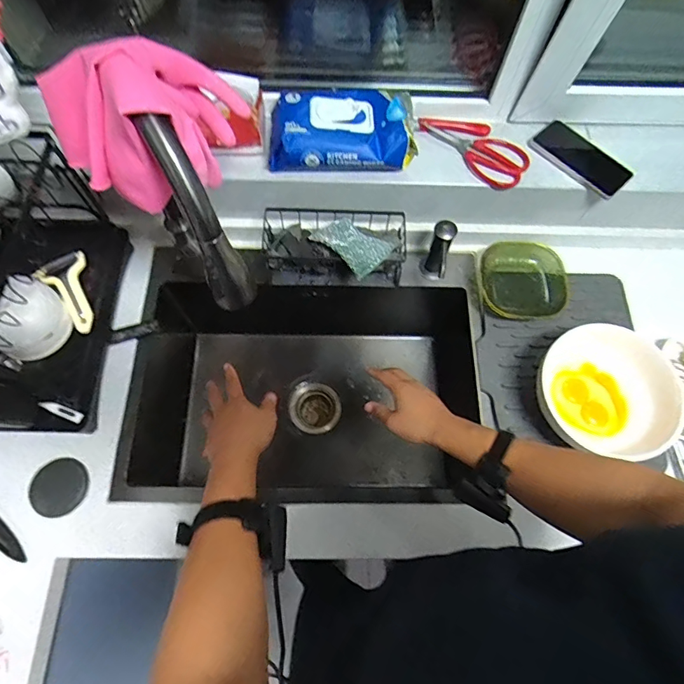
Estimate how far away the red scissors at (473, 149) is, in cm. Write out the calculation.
Edge pixels: (420, 117), (518, 183)
Real size across the line of sight ~ 19.9 cm
Size in pixels = sqrt((518 - 420)**2 + (183 - 117)**2) = 118 px
Focal length ~ 450 px
Depth = focal length * real size / size in pixels = 450 * 19.9 / 118 = 75.9 cm
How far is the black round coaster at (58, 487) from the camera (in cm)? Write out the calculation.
Edge pixels: (29, 487), (88, 487)
Real size across the line of sight ~ 8.7 cm
Size in pixels = 88 - 29 = 59 px
Depth = focal length * real size / size in pixels = 450 * 8.7 / 59 = 66.4 cm
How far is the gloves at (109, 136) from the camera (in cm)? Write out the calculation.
Edge pixels: (50, 67), (234, 145)
Real size across the line of sight ~ 19.6 cm
Size in pixels = sqrt((234 - 50)**2 + (145 - 67)**2) = 200 px
Depth = focal length * real size / size in pixels = 450 * 19.6 / 200 = 44.1 cm
